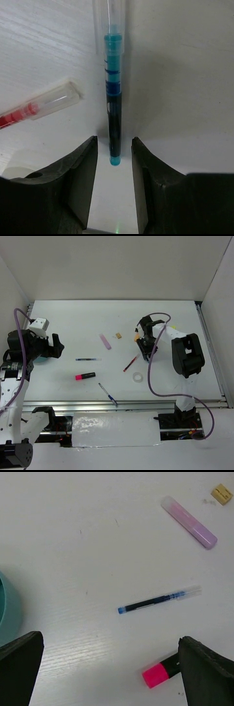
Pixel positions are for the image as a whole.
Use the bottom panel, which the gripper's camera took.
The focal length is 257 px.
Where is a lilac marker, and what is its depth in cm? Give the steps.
Position in the image: (189, 523)
Edges: (163, 498), (214, 546)
Apparent size = √((214 − 163)² + (546 − 498)²) = 70 px
Real size ≈ 12.4 cm
Depth = focal length × real size / apparent size = 257 × 12.4 / 70 = 45.5 cm
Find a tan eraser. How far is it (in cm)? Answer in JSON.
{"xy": [222, 494], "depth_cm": 45.7}
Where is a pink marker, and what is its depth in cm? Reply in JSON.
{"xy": [156, 675], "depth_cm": 37.4}
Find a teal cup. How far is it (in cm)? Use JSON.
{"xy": [9, 605], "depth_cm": 31.0}
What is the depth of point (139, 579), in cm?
42.0
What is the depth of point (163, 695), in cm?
38.5
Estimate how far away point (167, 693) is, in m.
0.386
